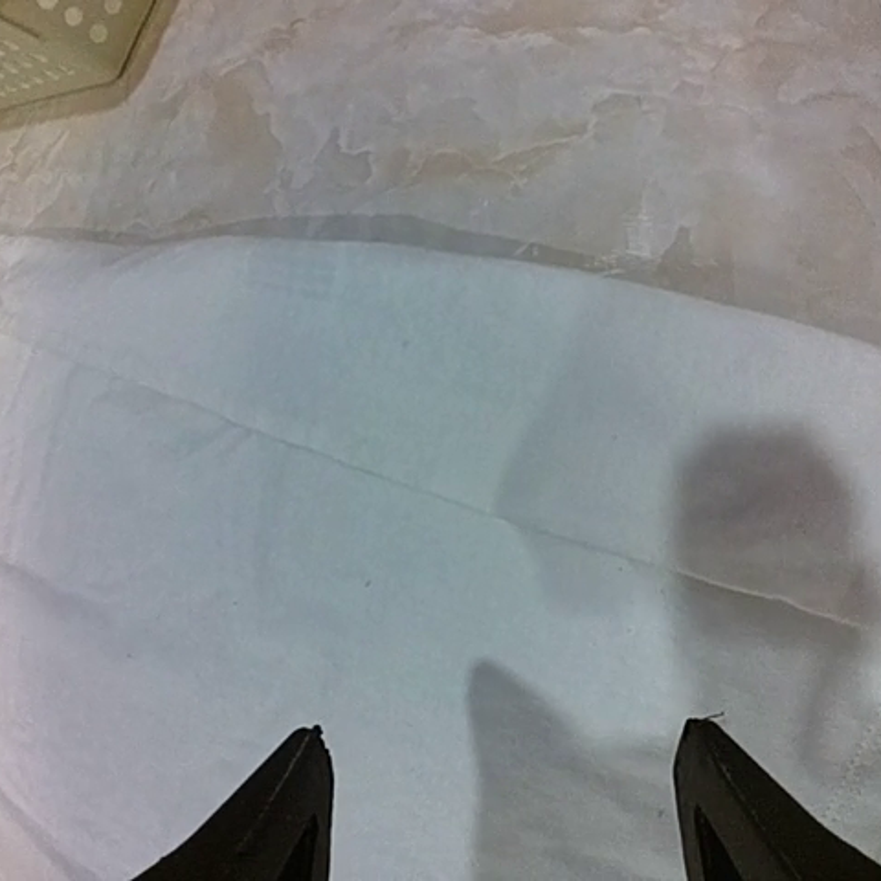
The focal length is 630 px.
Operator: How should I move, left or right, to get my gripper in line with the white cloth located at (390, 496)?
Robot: Left
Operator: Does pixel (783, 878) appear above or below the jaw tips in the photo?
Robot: Below
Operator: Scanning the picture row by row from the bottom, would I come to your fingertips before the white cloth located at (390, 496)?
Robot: Yes
